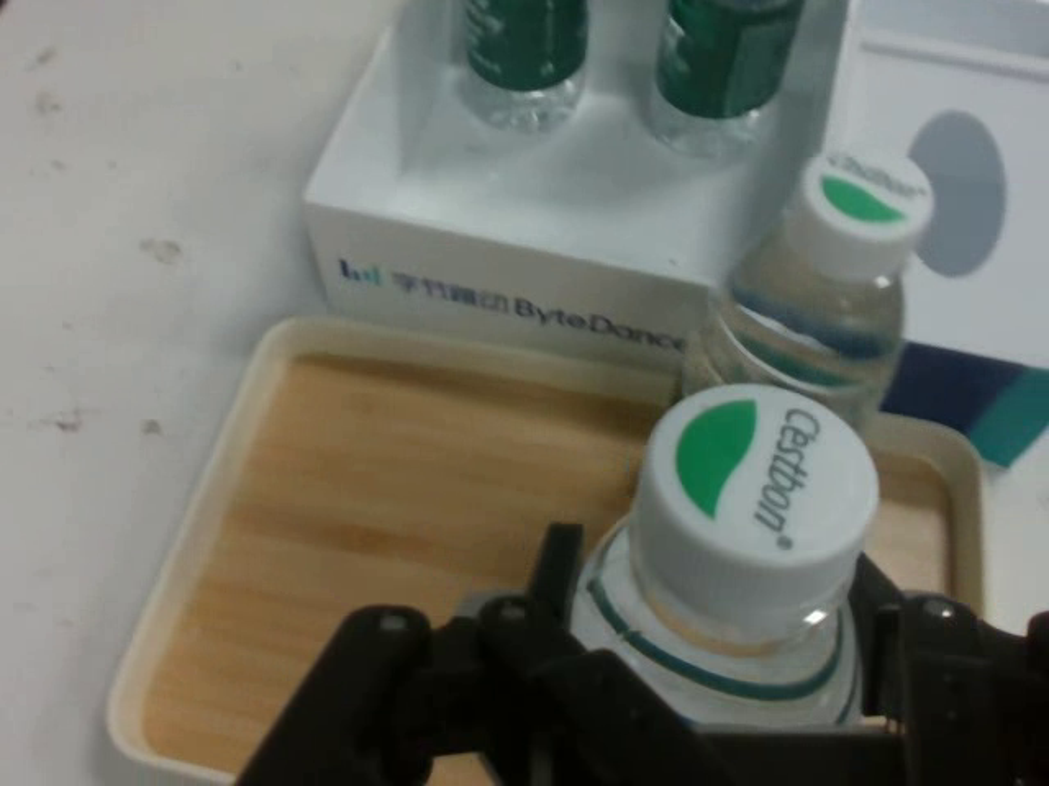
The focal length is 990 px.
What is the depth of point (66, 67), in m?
0.537
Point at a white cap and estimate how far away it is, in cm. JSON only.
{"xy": [858, 220], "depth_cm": 23.9}
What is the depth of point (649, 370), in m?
0.421
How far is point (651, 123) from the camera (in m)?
0.505
